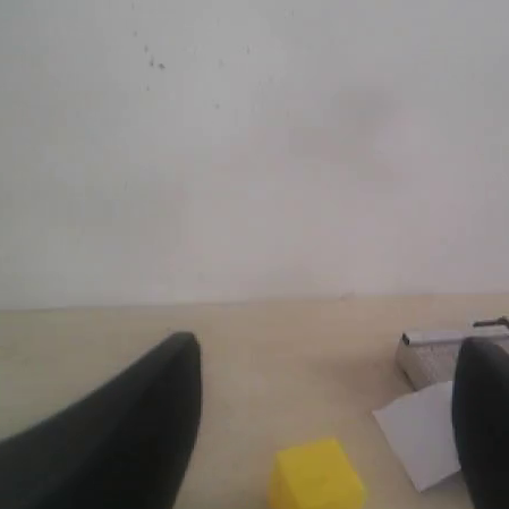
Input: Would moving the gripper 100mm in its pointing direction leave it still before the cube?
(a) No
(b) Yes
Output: (b)
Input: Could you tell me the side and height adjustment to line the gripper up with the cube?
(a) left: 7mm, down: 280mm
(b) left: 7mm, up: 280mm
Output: (a)
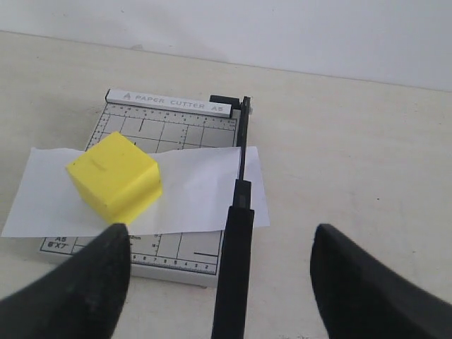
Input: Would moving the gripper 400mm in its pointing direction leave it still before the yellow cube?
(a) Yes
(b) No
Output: (b)
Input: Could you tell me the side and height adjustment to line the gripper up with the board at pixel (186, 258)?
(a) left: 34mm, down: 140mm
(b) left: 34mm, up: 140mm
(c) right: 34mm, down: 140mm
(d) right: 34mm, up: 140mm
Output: (a)
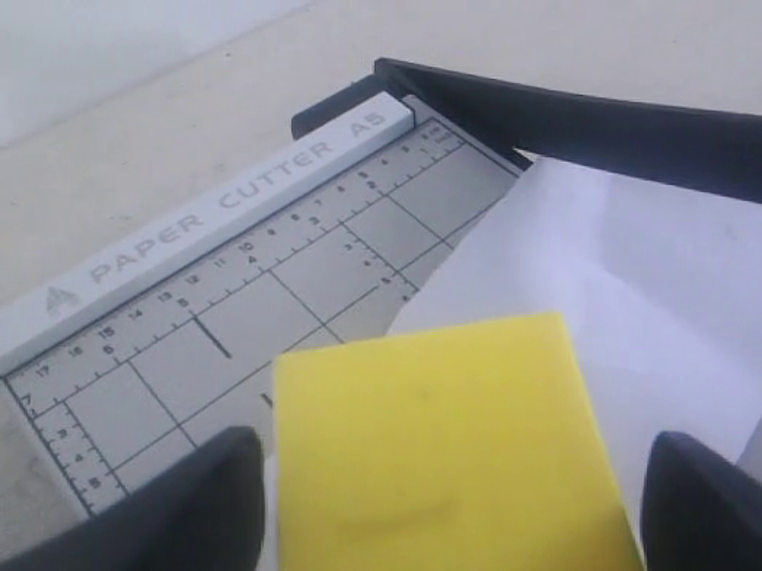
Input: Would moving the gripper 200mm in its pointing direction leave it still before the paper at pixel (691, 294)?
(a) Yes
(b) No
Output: (b)
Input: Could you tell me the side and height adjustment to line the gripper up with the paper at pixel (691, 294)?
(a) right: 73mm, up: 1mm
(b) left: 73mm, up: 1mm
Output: (a)
